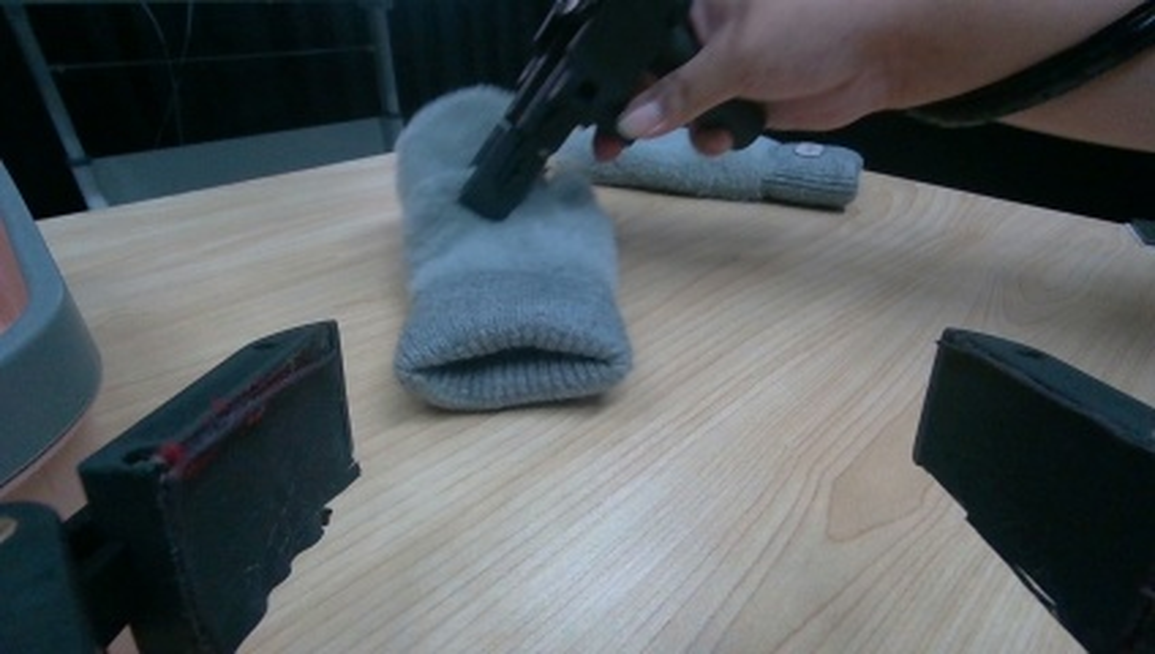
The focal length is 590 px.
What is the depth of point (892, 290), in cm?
29.7
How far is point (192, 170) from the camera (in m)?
1.490
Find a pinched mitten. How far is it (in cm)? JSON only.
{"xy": [516, 339], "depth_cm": 20.2}
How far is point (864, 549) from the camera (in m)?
0.160
